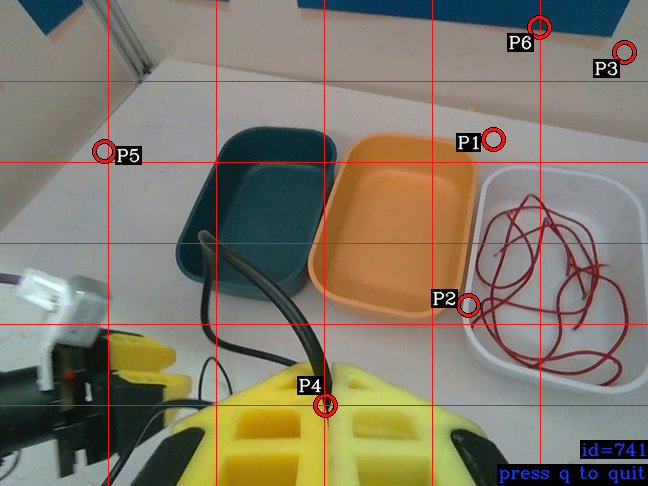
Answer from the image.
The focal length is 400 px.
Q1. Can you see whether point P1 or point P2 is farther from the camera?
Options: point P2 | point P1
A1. point P1

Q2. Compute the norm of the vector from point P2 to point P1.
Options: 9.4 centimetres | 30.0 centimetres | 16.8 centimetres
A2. 30.0 centimetres

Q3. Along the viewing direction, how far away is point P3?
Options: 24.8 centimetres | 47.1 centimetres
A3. 47.1 centimetres

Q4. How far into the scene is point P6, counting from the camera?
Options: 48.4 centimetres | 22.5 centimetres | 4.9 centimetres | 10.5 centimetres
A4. 48.4 centimetres

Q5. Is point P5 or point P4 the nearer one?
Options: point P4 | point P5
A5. point P4

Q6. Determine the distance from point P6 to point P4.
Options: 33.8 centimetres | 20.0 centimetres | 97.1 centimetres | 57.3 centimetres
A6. 57.3 centimetres

